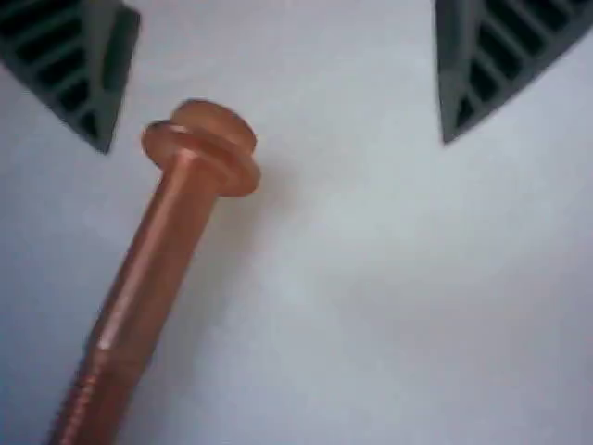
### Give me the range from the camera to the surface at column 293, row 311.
20.5 centimeters

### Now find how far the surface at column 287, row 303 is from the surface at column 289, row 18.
12.4 centimeters

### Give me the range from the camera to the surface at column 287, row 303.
20.3 centimeters

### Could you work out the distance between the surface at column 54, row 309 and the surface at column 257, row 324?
10.0 centimeters

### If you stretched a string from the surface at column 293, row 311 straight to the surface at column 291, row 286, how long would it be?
1.4 centimeters

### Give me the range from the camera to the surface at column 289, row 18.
14.9 centimeters

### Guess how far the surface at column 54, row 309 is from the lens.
20.6 centimeters

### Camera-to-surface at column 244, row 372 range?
22.3 centimeters

